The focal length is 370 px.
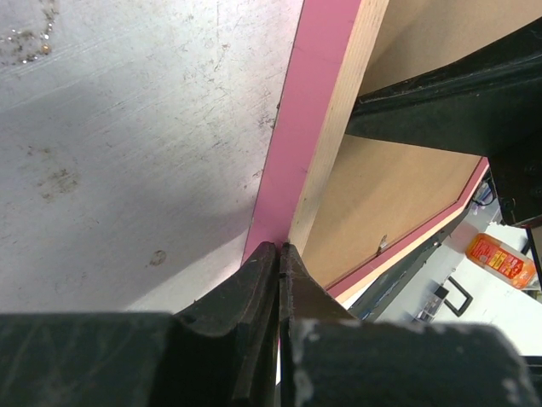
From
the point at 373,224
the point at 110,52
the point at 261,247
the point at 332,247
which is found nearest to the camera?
the point at 110,52

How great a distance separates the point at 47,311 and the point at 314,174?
9.3 cm

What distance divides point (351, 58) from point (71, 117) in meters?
0.079

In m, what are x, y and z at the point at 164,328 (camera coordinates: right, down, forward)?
(-0.010, 0.012, 0.036)

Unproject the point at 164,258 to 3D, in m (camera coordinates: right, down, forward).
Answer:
(-0.037, 0.019, 0.131)

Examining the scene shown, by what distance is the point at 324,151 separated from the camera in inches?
5.09

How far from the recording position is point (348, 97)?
0.401 feet

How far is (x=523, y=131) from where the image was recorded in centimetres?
14.1

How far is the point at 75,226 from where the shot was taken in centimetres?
10.0

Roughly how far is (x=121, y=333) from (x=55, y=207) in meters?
0.073

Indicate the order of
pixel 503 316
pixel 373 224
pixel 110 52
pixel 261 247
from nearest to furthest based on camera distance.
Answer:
1. pixel 110 52
2. pixel 261 247
3. pixel 373 224
4. pixel 503 316

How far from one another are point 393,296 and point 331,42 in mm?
443

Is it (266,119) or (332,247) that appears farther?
(332,247)

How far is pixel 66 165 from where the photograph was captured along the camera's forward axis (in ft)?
0.294

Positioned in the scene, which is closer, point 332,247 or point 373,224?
point 332,247

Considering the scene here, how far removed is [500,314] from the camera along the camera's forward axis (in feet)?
7.175

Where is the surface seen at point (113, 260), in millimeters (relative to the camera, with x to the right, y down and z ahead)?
(-48, 18, 115)

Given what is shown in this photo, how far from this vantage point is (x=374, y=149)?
0.612 feet

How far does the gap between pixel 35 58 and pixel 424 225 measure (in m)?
0.340

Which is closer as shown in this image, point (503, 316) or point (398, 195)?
point (398, 195)

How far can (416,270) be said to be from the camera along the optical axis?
506 millimetres

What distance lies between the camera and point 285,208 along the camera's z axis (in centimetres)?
14.0

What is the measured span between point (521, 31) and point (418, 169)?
0.143 meters
